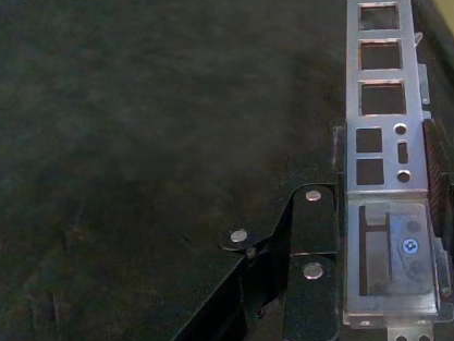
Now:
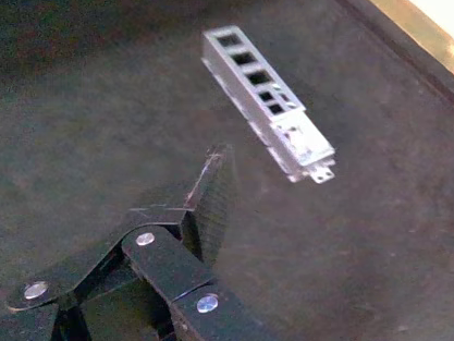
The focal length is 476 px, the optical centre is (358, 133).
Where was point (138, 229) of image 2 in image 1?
on the gripper
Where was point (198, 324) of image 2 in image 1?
on the gripper
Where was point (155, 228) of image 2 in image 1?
on the gripper
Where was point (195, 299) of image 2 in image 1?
on the gripper
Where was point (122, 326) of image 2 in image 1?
on the gripper
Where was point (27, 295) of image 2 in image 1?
on the gripper
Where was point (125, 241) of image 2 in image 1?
on the gripper
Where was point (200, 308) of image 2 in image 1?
on the gripper
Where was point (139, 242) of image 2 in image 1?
on the gripper
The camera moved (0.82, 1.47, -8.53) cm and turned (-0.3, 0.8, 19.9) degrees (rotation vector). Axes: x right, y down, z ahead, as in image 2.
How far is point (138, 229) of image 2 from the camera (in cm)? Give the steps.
Match in image 1: it moves with the camera, so can't triangulate
Estimated depth ~ 10.8 cm
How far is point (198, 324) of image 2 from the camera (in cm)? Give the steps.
Match in image 1: it moves with the camera, so can't triangulate
Estimated depth ~ 8.1 cm
